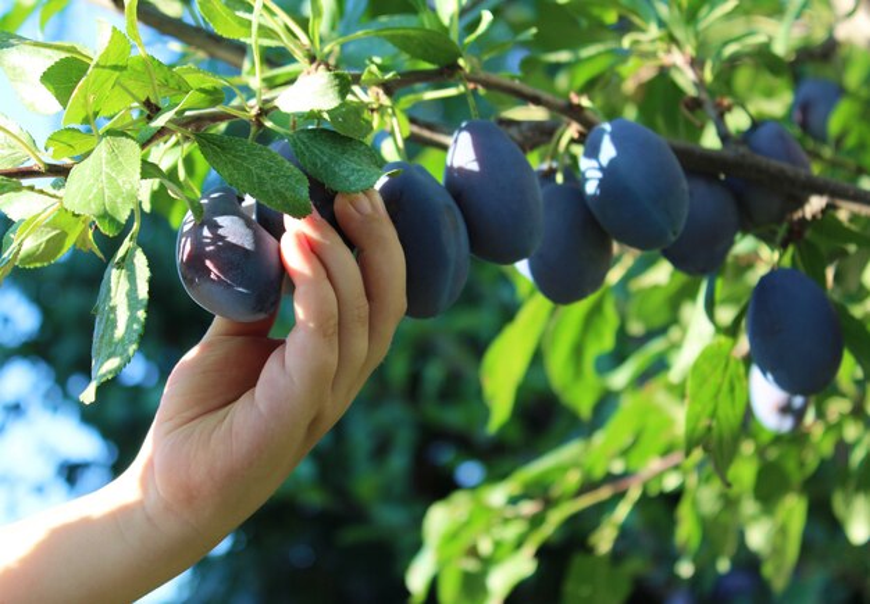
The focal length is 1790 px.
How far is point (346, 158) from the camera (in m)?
0.493
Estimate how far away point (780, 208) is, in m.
0.655
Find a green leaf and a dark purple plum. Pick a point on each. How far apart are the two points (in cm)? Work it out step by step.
Green leaf: pixel (118, 315), depth ≈ 47.2 cm
Dark purple plum: pixel (427, 238), depth ≈ 52.7 cm
Offset in the image plane ≈ 8.4 cm
Depth offset = 52.7 − 47.2 = 5.5 cm
Total distance = √(offset in the image plane² + depth offset²) = √(8.4² + 5.5²) = 10.0 cm
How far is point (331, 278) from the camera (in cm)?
50.7
